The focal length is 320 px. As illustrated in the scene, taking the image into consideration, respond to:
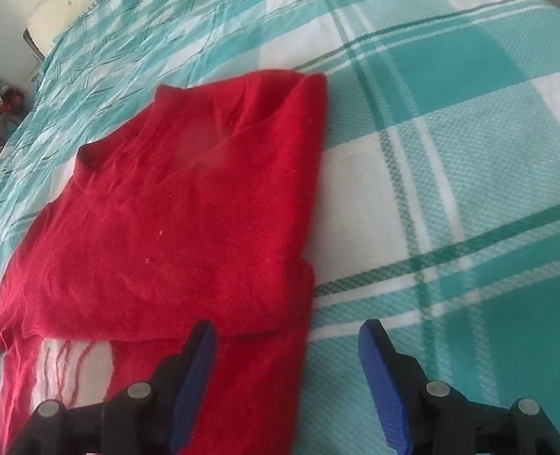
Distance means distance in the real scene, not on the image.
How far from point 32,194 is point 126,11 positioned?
104.2 centimetres

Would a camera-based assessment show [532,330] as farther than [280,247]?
No

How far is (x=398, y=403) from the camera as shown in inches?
2.76

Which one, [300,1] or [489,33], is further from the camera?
[300,1]

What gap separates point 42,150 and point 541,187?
2.701ft

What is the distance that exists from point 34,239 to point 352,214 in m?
0.381

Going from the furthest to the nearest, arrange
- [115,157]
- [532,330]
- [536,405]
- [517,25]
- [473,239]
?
[115,157] > [517,25] > [473,239] > [532,330] > [536,405]

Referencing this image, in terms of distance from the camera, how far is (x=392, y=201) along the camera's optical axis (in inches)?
5.69

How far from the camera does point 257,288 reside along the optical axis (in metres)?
0.147

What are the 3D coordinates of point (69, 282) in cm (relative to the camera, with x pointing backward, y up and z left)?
(-22.5, -4.3, 17.5)

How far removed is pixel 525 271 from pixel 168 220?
0.197m

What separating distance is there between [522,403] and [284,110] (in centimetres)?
18.7

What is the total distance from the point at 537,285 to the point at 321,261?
9.7 cm

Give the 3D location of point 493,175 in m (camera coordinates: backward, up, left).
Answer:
(-0.120, 0.025, -0.095)

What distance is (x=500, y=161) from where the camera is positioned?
0.394 feet

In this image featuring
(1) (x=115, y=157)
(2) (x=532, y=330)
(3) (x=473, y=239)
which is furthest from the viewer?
(1) (x=115, y=157)

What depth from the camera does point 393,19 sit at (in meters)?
0.200

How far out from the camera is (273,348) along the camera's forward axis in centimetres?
13.5

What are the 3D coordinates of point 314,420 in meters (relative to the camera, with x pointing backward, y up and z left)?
(-0.117, -0.080, -0.014)

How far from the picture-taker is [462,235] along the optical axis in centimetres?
12.1

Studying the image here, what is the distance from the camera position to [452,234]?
0.123 metres

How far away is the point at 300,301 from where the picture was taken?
140 millimetres

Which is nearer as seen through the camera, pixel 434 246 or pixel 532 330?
pixel 532 330
